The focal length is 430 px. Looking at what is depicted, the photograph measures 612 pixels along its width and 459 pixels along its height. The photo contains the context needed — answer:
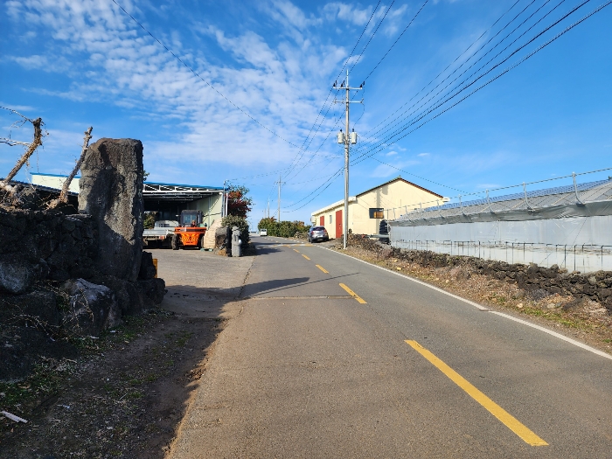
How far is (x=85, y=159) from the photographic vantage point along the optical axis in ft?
26.9

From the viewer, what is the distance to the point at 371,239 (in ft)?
106

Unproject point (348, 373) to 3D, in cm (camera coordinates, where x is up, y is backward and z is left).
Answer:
(-170, -502, -50)

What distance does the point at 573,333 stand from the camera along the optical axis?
23.7 feet

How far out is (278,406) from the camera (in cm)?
413

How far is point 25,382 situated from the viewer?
4094 millimetres

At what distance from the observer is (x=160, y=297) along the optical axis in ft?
30.0

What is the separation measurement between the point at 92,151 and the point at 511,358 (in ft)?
26.4

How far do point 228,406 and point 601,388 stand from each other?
3986 mm

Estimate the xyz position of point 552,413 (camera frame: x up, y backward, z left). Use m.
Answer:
(-1.72, -3.97, -2.30)

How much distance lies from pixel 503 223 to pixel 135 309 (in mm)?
11341

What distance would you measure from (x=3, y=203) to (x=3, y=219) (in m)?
0.96

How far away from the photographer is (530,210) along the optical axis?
1219 centimetres

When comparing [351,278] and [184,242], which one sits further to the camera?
[184,242]

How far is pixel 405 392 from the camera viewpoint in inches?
175

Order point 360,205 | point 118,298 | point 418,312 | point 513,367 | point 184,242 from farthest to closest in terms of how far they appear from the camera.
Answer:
point 360,205, point 184,242, point 418,312, point 118,298, point 513,367

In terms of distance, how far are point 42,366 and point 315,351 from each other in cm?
327

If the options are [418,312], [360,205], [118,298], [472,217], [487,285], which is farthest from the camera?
[360,205]

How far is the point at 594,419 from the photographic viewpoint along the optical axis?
3.88m

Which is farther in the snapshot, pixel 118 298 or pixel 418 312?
pixel 418 312

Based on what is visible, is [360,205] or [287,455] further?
[360,205]

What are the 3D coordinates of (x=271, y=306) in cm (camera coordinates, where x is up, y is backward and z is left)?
(-171, -946, 77)

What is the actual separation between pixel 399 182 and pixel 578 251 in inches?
1356
